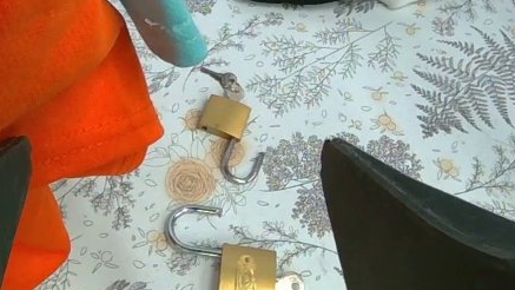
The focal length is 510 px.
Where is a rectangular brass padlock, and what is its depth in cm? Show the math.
Position in the image: (224, 118)
Opposite edges: (204, 109), (245, 126)
Size in the image = sqrt((245 - 204)^2 + (126 - 109)^2) = 44 px
Real size ≈ 3.7 cm
Depth = focal length * real size / size in the image = 510 * 3.7 / 44 = 42.9 cm
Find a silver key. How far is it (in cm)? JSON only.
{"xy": [290, 284], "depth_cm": 36.3}
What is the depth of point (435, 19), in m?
0.50
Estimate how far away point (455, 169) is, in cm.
41.5
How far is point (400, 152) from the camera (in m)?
0.42
